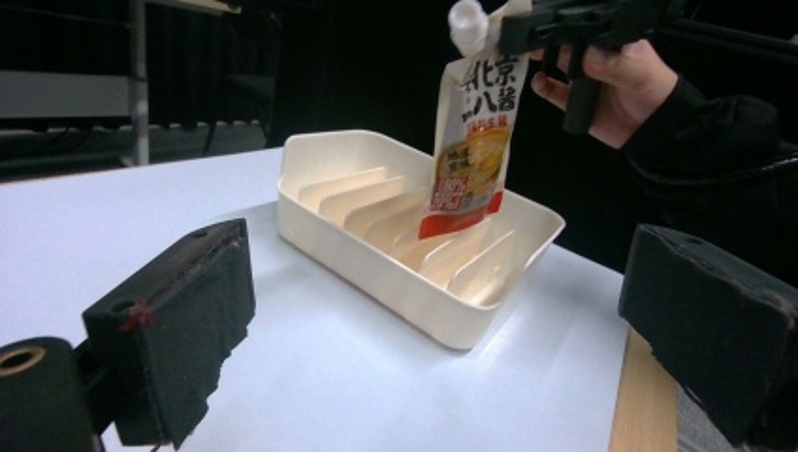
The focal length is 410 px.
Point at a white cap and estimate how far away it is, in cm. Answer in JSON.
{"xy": [467, 32], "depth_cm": 22.7}
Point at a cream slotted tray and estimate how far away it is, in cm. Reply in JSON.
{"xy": [356, 176], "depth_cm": 40.3}
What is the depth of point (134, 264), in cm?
30.6
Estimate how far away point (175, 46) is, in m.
1.972
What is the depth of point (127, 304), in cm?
5.8
